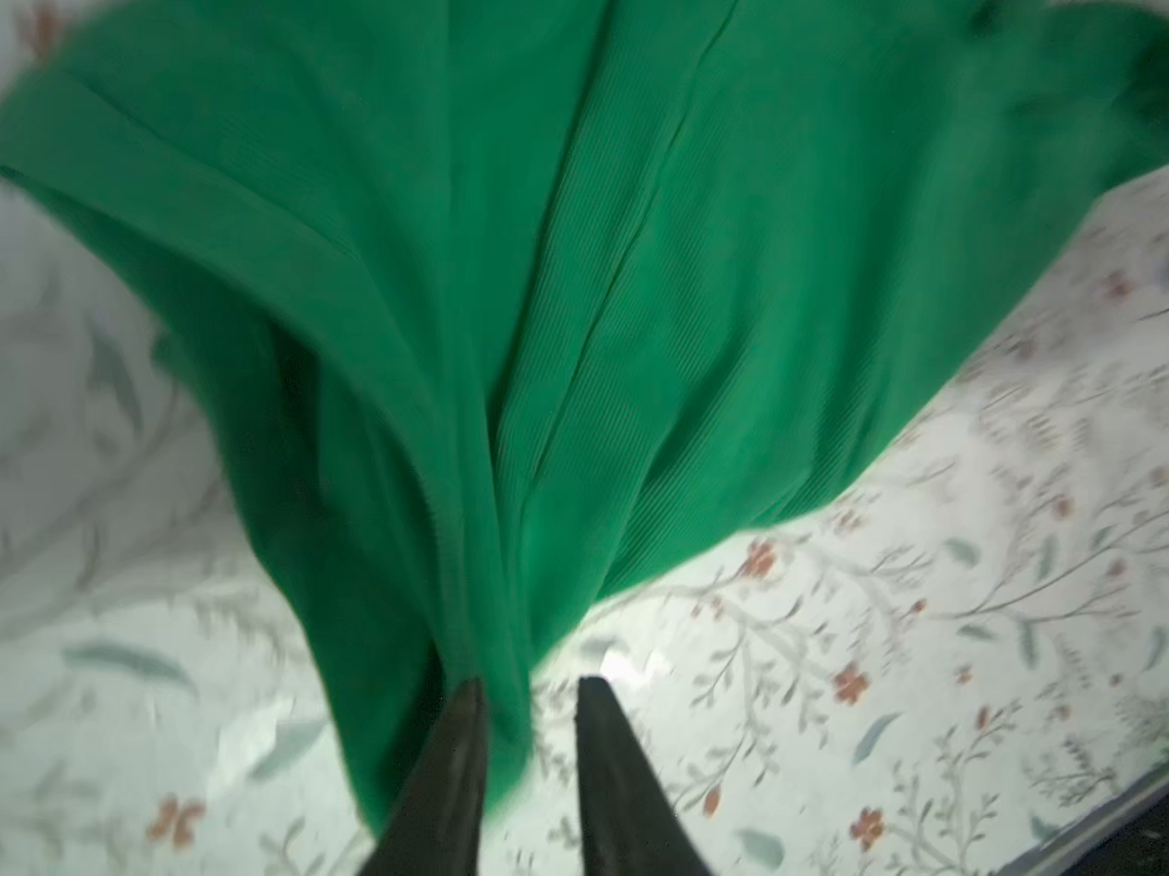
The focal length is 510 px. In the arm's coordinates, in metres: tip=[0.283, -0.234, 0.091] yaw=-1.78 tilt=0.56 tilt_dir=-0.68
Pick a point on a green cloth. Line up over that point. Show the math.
Green cloth: at (567, 251)
Spot straight below the gripper: (475, 589)
Error right in the image ~ 0.027 m
Error up in the image ~ 0.104 m
Image right, in the arm's axes = (cos(yaw), sin(yaw)) = (cos(-1.78), sin(-1.78)) = (-0.208, -0.978)
Image up, in the arm's axes = (-sin(yaw), cos(yaw)) = (0.978, -0.208)
Move = error right * image right + error up * image up = 0.027 * (-0.208, -0.978) + 0.104 * (0.978, -0.208) = (0.096, -0.048) m
Goal = tip + move = (0.283, -0.234) + (0.096, -0.048) = (0.379, -0.282) m
Distance to move = sqrt(0.096**2 + (-0.048)**2) = 0.107 m
Lined up before the move (within 0.02 m)? 0.107 >= 0.02, so no
